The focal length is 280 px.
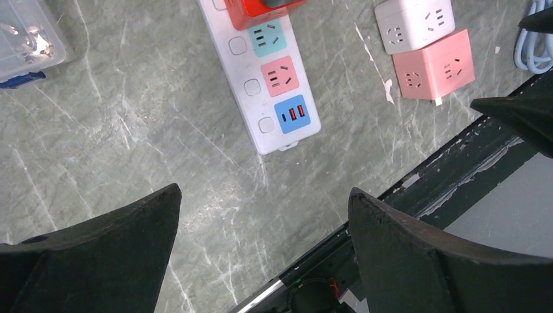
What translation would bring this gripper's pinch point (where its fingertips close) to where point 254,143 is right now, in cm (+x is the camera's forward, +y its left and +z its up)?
(15.9, 1.7, 3.3)

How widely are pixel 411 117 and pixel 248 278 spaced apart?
31.2 cm

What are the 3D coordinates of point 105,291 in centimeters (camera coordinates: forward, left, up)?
(8.3, 5.1, -4.0)

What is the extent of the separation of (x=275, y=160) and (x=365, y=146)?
0.125 m

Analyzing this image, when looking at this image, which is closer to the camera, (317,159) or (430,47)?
(430,47)

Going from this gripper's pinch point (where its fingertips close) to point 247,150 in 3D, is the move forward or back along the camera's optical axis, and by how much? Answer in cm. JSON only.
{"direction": "forward", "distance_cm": 18.6}

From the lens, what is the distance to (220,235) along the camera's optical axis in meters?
0.355

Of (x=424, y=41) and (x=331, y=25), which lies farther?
(x=331, y=25)

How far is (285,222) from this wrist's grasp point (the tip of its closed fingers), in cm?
23.6

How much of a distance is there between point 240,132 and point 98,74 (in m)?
0.154

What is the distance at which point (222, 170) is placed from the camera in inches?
13.17

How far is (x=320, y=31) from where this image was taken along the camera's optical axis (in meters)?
0.321

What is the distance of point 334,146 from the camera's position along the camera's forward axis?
0.364 meters

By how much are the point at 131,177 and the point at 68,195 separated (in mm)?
66

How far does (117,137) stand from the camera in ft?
0.970

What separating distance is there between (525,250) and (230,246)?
1.787 feet

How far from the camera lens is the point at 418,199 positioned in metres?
0.419

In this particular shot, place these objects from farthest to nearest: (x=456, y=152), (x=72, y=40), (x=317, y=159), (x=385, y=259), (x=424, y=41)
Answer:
(x=456, y=152) → (x=317, y=159) → (x=424, y=41) → (x=72, y=40) → (x=385, y=259)

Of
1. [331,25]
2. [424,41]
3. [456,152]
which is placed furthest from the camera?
[456,152]

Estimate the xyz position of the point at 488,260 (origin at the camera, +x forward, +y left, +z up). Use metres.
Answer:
(0.053, -0.040, -0.019)

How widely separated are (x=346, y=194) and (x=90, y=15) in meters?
0.352

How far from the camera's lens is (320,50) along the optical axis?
32.7cm

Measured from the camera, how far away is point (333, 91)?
34.4 cm

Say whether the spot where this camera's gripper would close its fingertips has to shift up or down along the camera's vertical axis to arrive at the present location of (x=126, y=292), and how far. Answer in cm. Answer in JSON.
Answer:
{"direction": "down", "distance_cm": 2.8}

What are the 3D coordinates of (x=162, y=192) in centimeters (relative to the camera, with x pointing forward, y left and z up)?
(12.9, 5.2, -1.5)

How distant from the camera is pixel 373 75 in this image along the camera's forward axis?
1.155ft

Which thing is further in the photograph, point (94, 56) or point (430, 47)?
point (430, 47)
